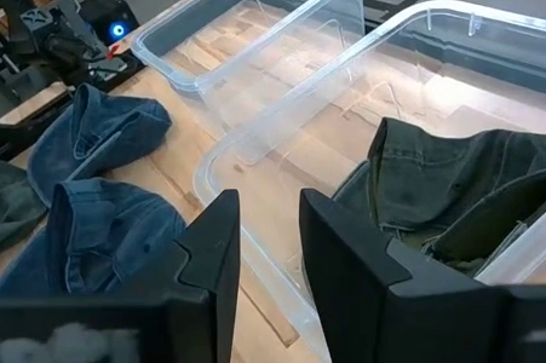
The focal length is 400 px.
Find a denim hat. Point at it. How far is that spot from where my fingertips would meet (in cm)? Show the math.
Where the fingertips would meet: pixel (277, 212), depth: about 10.9 cm
Denim hat: pixel (110, 128), depth: about 57.6 cm
Forward = object depth - fingertip depth = 57.6 - 10.9 = 46.7 cm
Right of the fingertips: about -19.7 cm
Down from the fingertips: about -4.3 cm
Total distance = sqrt(forward^2 + right^2 + down^2) = sqrt(46.7^2 + (-19.7)^2 + (-4.3)^2) = 50.9 cm
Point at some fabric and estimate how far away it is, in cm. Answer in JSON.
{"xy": [113, 222], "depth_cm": 45.9}
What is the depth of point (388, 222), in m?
0.33
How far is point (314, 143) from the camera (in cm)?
47.3
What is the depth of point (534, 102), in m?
0.40
